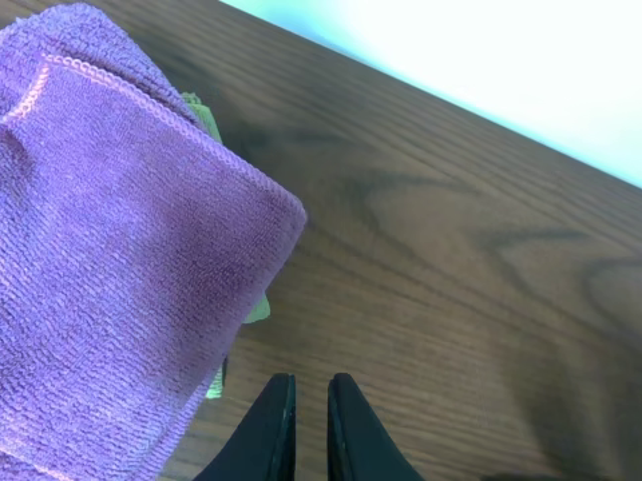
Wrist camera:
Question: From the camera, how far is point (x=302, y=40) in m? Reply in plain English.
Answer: From the viewpoint of this photo, point (x=302, y=40) is 0.306 meters away.

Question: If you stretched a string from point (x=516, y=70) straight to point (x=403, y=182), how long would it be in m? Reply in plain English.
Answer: distance from point (x=516, y=70) to point (x=403, y=182) is roughly 0.123 meters

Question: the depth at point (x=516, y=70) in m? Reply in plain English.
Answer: The distance from the camera to point (x=516, y=70) is 0.325 meters.

